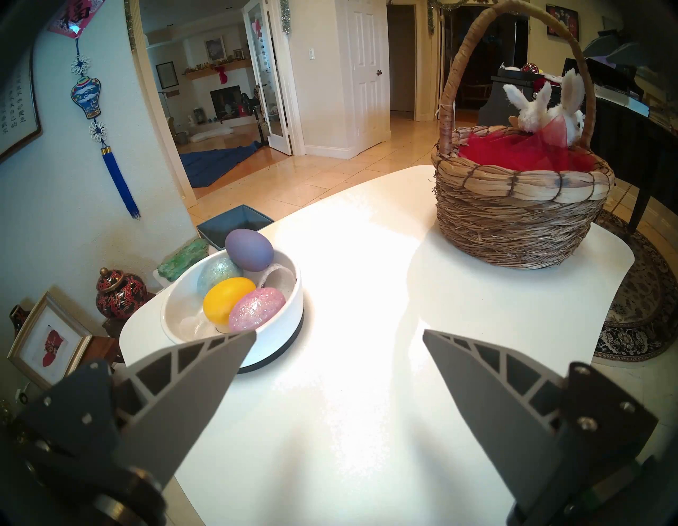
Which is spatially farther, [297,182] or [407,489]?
[297,182]

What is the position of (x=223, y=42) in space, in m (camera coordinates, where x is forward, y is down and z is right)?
(4.046, -4.130, -2.152)

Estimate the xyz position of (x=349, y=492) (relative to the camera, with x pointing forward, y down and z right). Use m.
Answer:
(0.152, 0.153, 0.007)

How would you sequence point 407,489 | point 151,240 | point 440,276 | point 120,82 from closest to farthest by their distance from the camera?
point 407,489 → point 440,276 → point 120,82 → point 151,240

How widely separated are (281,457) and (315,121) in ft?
11.392

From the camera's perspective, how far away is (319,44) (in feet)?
8.026

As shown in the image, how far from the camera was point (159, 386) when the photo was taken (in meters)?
0.066

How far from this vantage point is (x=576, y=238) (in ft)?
0.825

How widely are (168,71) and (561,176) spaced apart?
6.880 meters

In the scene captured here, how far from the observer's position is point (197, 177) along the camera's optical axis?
316.7cm

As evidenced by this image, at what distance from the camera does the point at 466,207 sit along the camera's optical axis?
27.7cm

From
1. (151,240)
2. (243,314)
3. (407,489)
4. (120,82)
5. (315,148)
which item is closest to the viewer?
(407,489)

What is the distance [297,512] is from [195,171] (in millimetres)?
4056

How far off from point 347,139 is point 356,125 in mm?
240

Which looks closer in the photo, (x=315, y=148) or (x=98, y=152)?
(x=98, y=152)

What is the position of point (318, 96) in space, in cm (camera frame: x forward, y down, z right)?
(284.5, -195.2, -23.4)

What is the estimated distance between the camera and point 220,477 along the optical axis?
16.0 cm

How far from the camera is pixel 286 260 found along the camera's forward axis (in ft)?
0.885

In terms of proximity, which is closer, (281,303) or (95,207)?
(281,303)

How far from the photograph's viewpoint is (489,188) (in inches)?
9.46

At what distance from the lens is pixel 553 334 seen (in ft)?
0.731

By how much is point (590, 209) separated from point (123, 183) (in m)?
1.464

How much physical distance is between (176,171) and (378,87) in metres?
2.669
